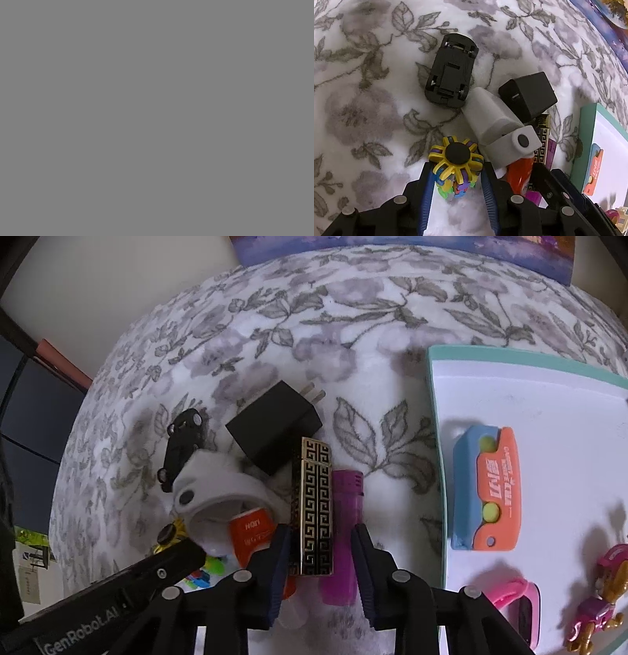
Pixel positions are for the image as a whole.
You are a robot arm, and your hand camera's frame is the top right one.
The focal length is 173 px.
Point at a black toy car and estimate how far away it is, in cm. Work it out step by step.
Pixel: (451, 76)
Opposite edges: (432, 64), (472, 76)
Apparent span = √((472 − 432)² + (76 − 64)²) = 42 px
Actual span ≈ 3.5 cm
Depth = focal length × actual span / apparent span = 173 × 3.5 / 42 = 14.4 cm
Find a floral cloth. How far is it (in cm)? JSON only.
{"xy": [343, 97], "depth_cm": 13.3}
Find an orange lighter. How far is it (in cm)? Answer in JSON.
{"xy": [520, 175], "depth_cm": 12.7}
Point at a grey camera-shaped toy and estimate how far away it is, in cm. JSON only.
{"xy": [501, 127], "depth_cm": 12.1}
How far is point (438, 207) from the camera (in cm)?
14.1
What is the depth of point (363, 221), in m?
0.063
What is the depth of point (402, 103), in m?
0.147
